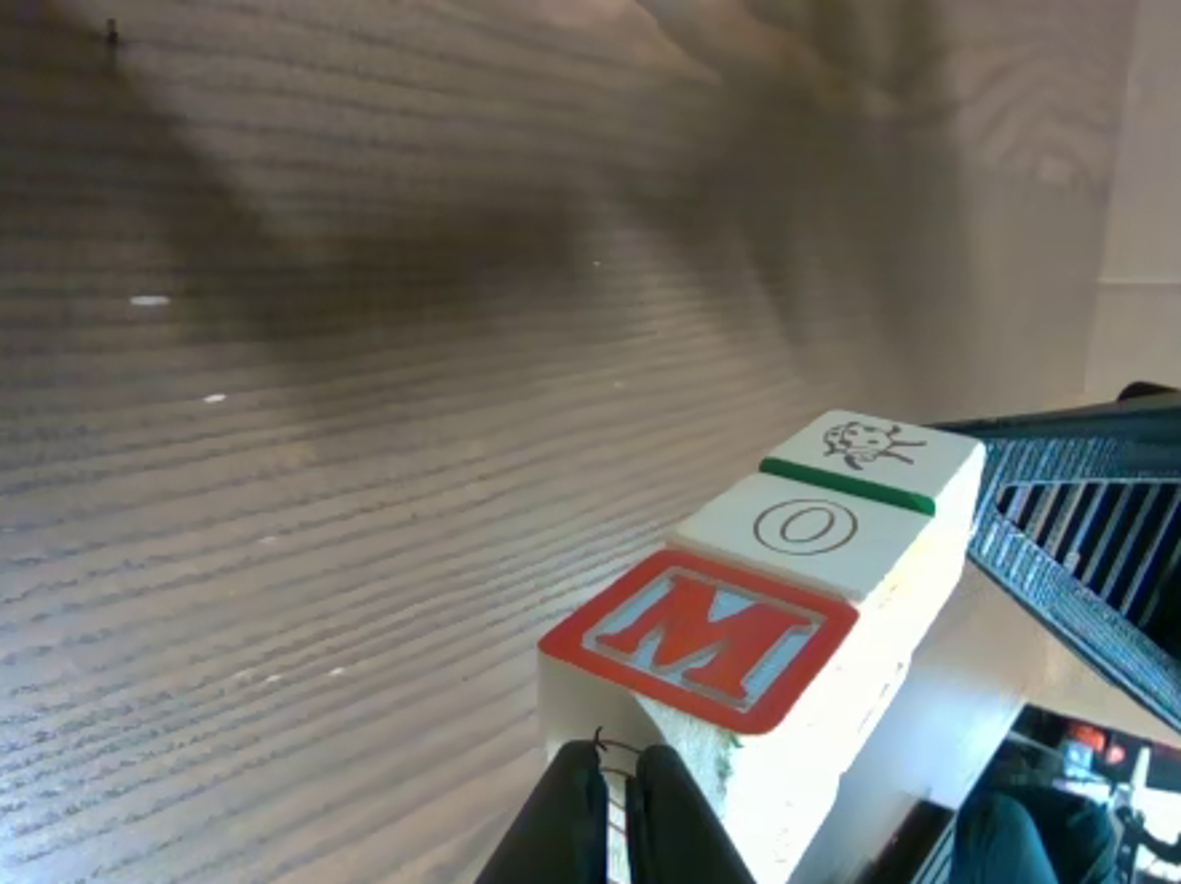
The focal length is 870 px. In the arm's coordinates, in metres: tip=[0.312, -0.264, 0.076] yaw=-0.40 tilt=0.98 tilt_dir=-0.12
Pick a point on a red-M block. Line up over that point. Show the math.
Red-M block: pixel (696, 642)
Spot straight below the gripper: (192, 615)
Gap right in the picture ≈ 0.014 m
Gap up in the picture ≈ 0.013 m (measured in the arm's xy plane; from this camera angle, the point appears below the landing spot)
Picture right, in the arm's axes = (cos(yaw), sin(yaw)) = (cos(-0.40), sin(-0.40)) = (0.921, -0.389)
Picture up, in the arm's axes = (-sin(yaw), cos(yaw)) = (0.389, 0.921)
Move = gap right × picture right + gap up × picture up = 0.014 × (0.921, -0.389) + 0.013 × (0.389, 0.921) = (0.018, 0.007) m
New position = tip + move = (0.312, -0.264) + (0.018, 0.007) = (0.330, -0.257) m
Length of the move = √(0.018² + 0.007²) = 0.019 m
Lined up before moving (within 0.02 m)? 0.019 < 0.02, so yes
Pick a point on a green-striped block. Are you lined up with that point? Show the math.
Green-striped block: pixel (869, 452)
Spot straight below the gripper: (192, 615)
Gap right in the picture ≈ 0.071 m
Gap up in the picture ≈ 0.027 m
Picture right, in the arm's axes = (cos(yaw), sin(yaw)) = (cos(-0.40), sin(-0.40)) = (0.921, -0.389)
Picture up, in the arm's axes = (-sin(yaw), cos(yaw)) = (0.389, 0.921)
Move = gap right × picture right + gap up × picture up = 0.071 × (0.921, -0.389) + 0.027 × (0.389, 0.921) = (0.076, -0.003) m
New position = tip + move = (0.312, -0.264) + (0.076, -0.003) = (0.388, -0.267) m
Length of the move = √(0.076² + (-0.003)²) = 0.076 m
Lined up (within 0.02 m)? 0.076 ≥ 0.02, so no
